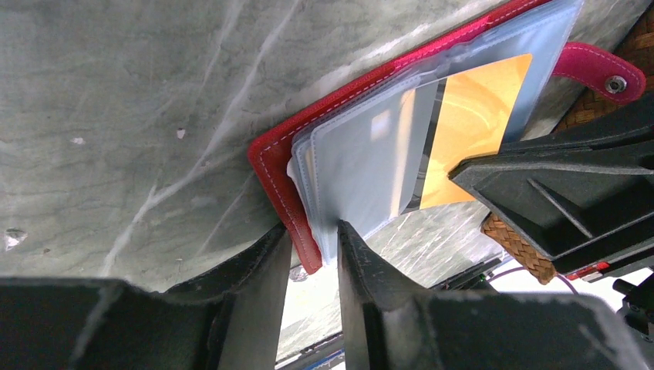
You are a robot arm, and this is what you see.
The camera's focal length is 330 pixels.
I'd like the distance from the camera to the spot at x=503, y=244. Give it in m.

0.340 m

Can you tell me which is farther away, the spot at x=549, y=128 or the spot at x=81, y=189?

the spot at x=549, y=128

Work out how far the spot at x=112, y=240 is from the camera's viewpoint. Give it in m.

0.102 m

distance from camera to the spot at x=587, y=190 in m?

0.163 m

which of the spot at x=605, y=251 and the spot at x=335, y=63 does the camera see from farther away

the spot at x=605, y=251

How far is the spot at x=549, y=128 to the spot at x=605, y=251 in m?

0.126 m

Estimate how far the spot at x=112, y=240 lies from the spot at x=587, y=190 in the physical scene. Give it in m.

0.206 m

